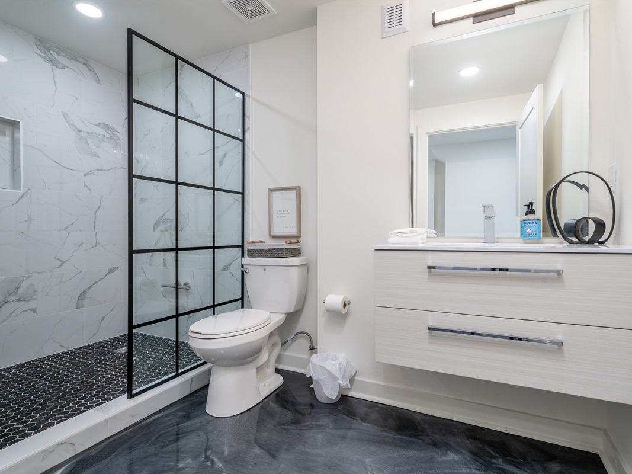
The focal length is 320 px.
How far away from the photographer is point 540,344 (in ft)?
3.96

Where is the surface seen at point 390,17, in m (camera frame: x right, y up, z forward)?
(0.42, 1.24, 1.82)

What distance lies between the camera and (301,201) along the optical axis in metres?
2.30

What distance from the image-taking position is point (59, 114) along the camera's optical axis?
100 inches

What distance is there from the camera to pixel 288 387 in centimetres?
204

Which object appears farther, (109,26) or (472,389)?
(109,26)

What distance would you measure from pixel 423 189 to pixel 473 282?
0.63m

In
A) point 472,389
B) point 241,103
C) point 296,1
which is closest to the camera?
point 472,389

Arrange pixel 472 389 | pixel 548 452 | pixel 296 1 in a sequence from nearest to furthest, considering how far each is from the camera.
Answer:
pixel 548 452, pixel 472 389, pixel 296 1

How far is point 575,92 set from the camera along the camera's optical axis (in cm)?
147

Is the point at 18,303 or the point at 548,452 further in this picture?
the point at 18,303

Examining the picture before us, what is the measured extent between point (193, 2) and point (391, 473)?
2.73 m

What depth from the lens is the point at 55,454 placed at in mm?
1368

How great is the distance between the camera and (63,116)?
2565 millimetres

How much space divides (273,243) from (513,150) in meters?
1.46

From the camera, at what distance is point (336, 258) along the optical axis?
201cm

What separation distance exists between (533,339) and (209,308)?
185 centimetres

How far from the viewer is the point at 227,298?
2.34 m

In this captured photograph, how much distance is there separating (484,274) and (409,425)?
0.89 metres

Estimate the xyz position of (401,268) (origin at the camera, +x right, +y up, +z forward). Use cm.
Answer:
(40, -14, 149)

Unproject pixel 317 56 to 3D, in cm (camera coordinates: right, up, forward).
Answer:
(1, 121, 216)

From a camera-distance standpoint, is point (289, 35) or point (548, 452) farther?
point (289, 35)

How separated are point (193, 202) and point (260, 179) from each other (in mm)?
562
